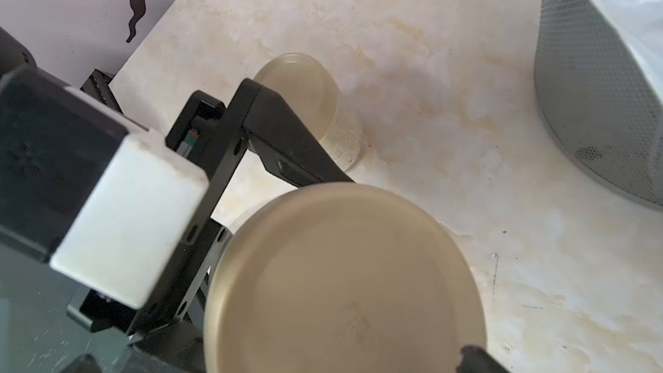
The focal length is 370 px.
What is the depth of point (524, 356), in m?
0.28
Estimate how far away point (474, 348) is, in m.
0.09
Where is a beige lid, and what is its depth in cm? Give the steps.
Pixel: (346, 311)
Endpoints: (205, 343), (484, 343)
Span in the image = 484 − 205 = 279 px
Actual span ≈ 7.9 cm
Depth = focal length × actual span ÷ span in the image = 370 × 7.9 ÷ 279 = 10.5 cm
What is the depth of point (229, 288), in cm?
9.9
